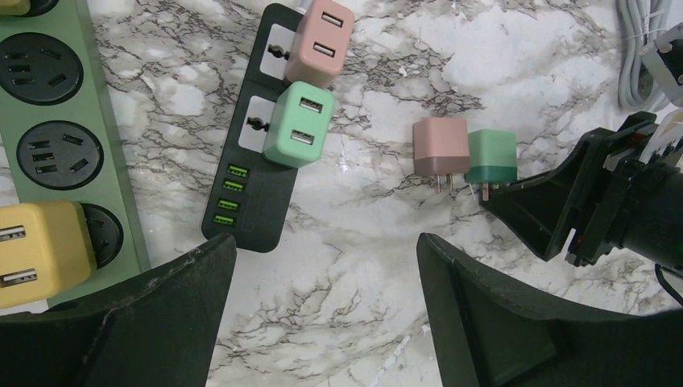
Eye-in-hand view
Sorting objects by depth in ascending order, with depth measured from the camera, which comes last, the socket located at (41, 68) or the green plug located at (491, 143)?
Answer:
the green plug
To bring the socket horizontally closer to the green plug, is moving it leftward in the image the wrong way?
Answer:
yes
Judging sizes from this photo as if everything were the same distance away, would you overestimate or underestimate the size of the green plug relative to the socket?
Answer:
underestimate
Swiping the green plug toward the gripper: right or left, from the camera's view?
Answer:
left
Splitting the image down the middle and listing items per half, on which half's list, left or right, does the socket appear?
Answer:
left
